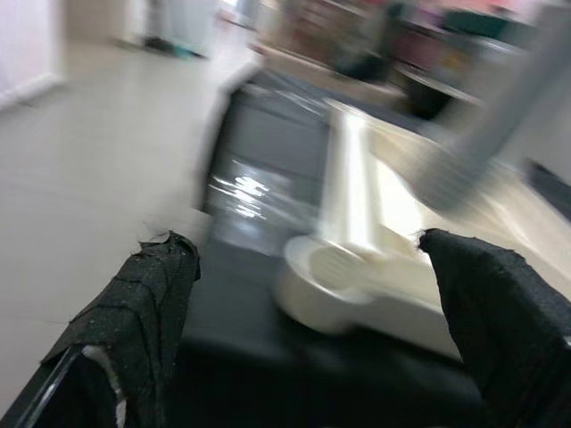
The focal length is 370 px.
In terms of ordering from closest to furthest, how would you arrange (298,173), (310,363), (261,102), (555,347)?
1. (555,347)
2. (310,363)
3. (298,173)
4. (261,102)

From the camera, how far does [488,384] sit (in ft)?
0.240

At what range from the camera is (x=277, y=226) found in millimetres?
346

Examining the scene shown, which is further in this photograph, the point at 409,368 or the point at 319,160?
the point at 319,160

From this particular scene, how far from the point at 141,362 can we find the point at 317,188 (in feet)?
1.239

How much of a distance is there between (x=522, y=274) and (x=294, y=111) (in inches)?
24.72

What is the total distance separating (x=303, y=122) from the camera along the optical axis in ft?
2.060

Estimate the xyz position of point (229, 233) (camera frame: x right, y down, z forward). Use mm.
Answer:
(-51, 20, 317)

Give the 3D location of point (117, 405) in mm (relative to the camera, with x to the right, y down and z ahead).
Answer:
(-29, 33, 61)

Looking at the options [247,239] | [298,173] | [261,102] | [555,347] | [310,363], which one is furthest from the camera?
[261,102]

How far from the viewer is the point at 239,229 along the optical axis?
0.325 meters

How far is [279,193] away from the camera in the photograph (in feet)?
1.310

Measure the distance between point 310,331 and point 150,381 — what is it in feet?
0.628

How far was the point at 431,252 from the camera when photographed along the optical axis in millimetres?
100

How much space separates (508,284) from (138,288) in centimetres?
7.2

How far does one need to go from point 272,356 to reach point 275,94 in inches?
23.18

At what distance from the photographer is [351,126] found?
1.786 feet

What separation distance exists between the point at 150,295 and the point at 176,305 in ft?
0.043

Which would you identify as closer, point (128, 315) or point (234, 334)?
point (128, 315)

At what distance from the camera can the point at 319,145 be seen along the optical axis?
0.560 metres

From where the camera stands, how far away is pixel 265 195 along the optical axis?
1.269 feet

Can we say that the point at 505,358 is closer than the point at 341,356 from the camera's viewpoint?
Yes

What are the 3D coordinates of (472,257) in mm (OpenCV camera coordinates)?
(42, 11, 82)
